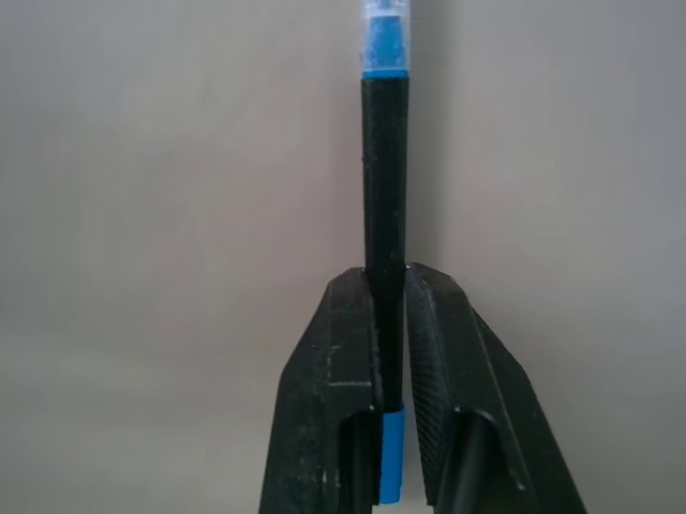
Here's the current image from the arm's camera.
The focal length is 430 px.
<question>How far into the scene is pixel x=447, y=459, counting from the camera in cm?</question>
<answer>6.3 centimeters</answer>
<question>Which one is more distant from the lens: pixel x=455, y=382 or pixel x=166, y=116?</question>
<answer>pixel x=166, y=116</answer>
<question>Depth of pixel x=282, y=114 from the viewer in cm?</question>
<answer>9.1 centimeters</answer>
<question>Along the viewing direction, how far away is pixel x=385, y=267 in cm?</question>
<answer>8.9 centimeters</answer>
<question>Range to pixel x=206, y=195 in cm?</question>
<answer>9.5 centimeters</answer>
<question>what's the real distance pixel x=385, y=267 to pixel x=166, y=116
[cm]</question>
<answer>5.6 centimeters</answer>
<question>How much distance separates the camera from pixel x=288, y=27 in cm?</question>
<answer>8.6 centimeters</answer>
